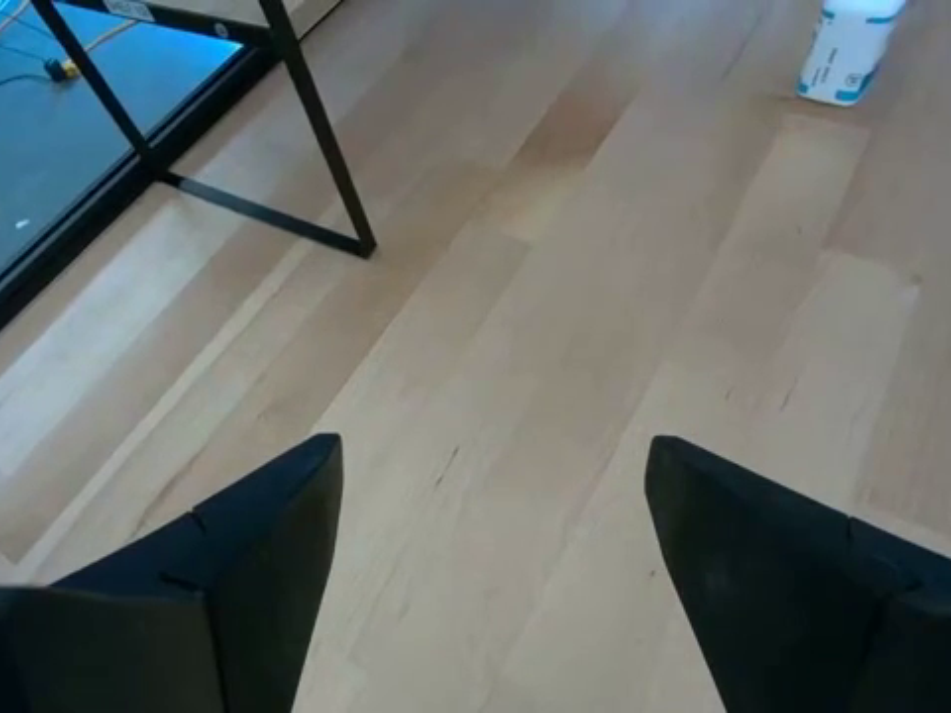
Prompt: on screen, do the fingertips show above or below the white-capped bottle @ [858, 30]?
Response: below

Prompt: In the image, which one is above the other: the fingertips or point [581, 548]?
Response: the fingertips

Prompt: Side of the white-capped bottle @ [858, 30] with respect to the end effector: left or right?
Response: right

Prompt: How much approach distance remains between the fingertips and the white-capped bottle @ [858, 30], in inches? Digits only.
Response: 11.7

